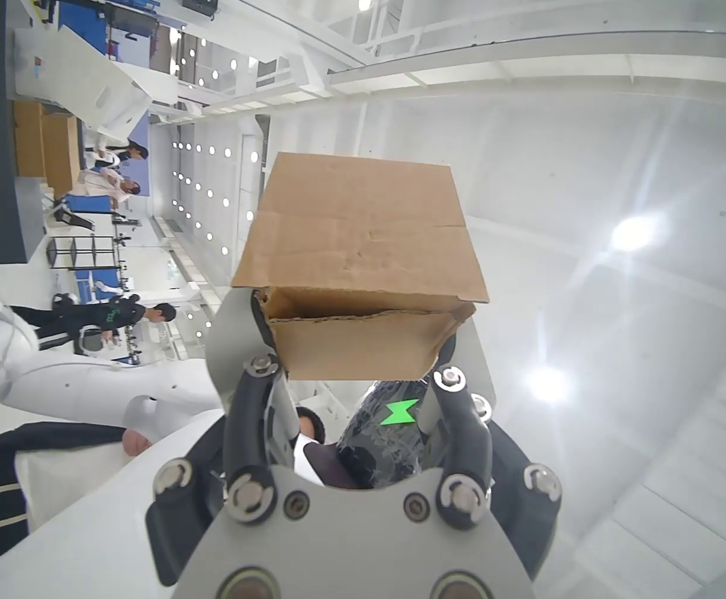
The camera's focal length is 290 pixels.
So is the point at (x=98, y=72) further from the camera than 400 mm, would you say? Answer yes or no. Yes.
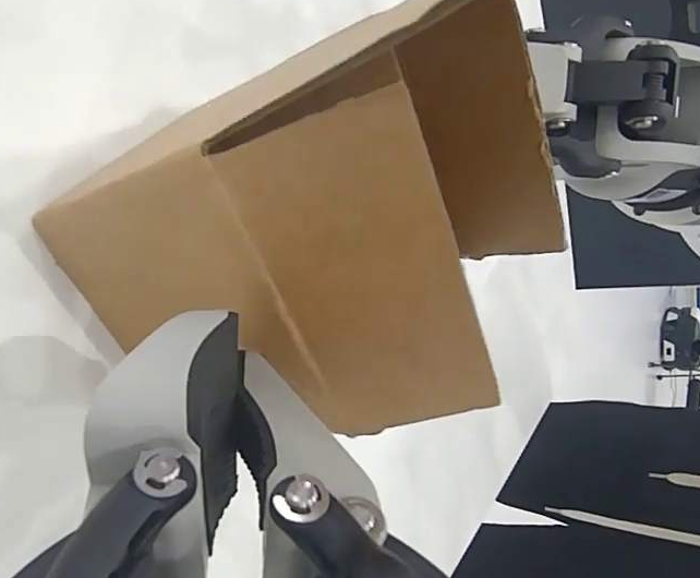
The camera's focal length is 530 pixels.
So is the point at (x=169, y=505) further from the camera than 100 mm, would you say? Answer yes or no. No.
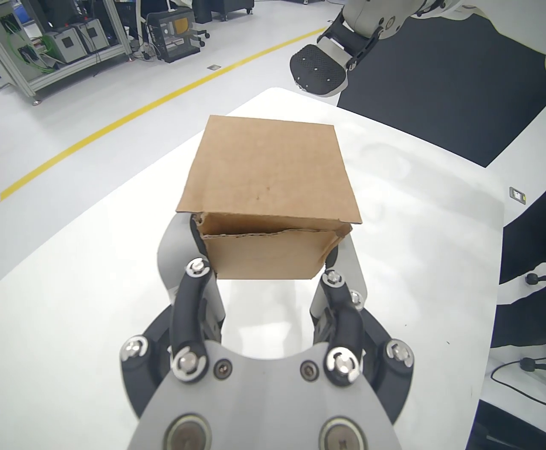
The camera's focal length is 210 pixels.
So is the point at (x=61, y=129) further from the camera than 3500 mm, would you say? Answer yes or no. No.
